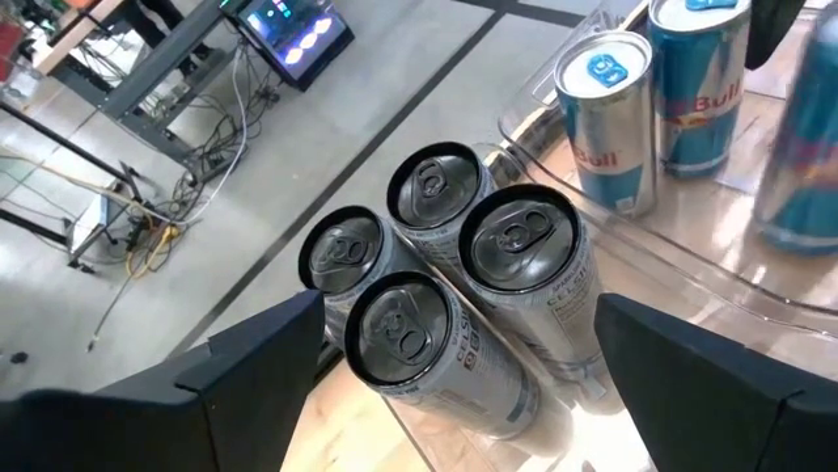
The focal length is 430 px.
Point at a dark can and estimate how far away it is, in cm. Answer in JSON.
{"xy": [426, 354], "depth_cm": 17.9}
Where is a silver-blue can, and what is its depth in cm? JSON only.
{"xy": [795, 207], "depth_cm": 24.4}
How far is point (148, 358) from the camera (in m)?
1.948
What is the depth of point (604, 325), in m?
0.103
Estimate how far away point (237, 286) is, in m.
1.899
